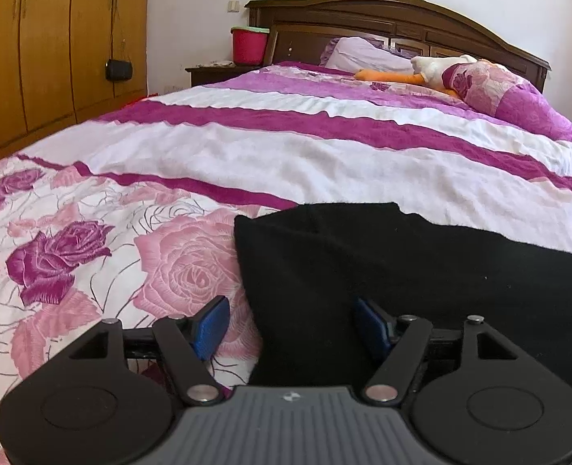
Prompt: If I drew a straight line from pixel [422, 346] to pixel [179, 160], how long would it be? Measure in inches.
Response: ~11.7 inches

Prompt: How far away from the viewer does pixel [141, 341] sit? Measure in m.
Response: ~0.089 metres

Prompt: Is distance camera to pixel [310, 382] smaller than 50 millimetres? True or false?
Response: false

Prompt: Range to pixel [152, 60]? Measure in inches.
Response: ~80.8 inches

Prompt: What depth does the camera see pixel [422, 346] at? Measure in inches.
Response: ~3.2 inches

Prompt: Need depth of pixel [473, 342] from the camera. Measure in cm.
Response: ~7.6 centimetres

